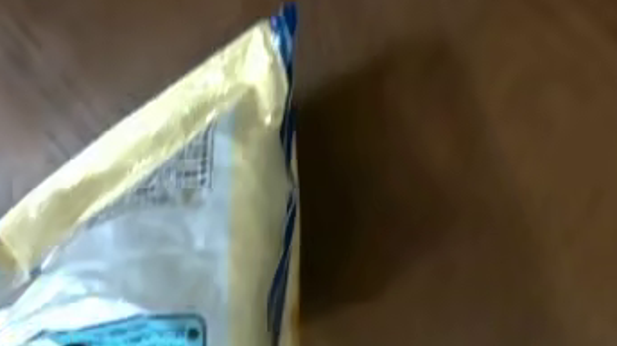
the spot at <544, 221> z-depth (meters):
0.172
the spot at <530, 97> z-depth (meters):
0.175
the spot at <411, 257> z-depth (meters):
0.189
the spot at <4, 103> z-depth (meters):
0.260
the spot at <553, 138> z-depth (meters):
0.172
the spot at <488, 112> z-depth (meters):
0.180
